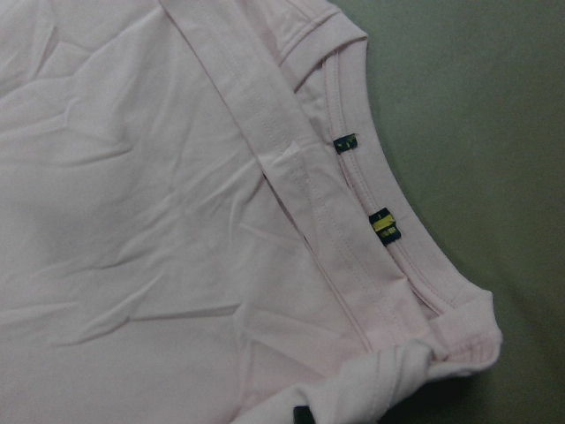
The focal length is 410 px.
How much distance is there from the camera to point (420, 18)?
221 mm

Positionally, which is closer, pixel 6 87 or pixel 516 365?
pixel 516 365

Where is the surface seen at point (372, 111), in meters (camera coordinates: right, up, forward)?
(0.049, 0.055, 0.226)

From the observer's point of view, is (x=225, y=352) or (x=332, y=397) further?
(x=225, y=352)

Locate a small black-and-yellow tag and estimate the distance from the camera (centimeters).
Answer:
(386,223), 22.3 centimeters

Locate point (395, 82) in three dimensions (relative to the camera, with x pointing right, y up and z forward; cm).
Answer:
(6.1, 7.0, 22.3)

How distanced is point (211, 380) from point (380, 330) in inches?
4.06

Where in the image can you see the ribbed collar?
(349, 98)

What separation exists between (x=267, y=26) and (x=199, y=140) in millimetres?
77

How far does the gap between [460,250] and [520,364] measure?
0.07 m

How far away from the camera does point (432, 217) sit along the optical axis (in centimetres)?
21.9

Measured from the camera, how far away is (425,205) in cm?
22.0

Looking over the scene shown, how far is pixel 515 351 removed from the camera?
0.21 metres

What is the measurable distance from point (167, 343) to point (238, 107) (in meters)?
0.14

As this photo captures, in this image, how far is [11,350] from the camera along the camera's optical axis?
0.848 feet

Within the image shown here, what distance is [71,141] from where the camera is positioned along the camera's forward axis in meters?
0.26

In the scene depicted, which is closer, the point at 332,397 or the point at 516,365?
the point at 332,397

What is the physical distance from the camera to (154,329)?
24.3cm

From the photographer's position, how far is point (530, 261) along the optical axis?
0.21 m
